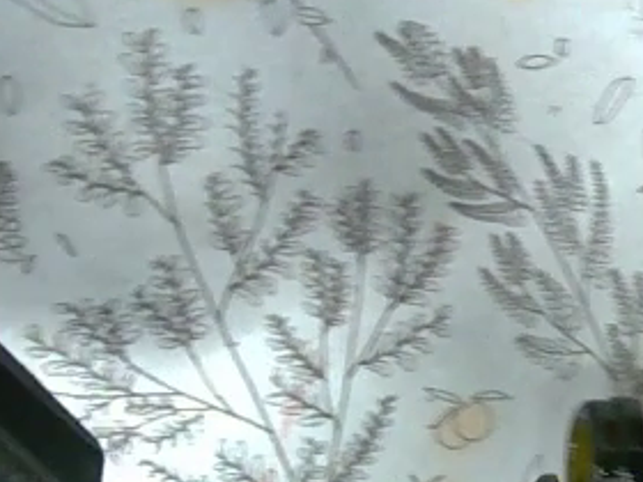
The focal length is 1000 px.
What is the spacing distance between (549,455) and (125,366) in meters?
0.096

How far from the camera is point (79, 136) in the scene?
0.707ft

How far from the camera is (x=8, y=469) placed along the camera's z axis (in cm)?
13.3

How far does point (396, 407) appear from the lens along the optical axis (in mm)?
227

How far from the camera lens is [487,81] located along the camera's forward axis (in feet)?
0.722

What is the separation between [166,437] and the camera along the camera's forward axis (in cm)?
22.4

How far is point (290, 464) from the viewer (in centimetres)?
22.6

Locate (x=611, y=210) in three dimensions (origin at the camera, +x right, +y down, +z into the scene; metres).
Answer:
(0.066, -0.008, 0.226)

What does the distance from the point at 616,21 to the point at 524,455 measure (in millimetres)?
102

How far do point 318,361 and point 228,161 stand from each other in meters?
0.046

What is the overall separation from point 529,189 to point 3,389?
11.8 centimetres

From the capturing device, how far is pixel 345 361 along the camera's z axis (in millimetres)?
224

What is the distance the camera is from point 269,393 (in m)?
0.224

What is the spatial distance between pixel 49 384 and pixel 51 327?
1.2 cm

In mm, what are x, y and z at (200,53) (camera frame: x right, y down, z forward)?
(-22, -36, 215)

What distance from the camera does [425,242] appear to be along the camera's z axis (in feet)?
0.731

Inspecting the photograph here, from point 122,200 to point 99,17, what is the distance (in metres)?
0.035

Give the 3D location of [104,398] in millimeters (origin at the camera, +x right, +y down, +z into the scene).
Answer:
(-43, 33, 222)
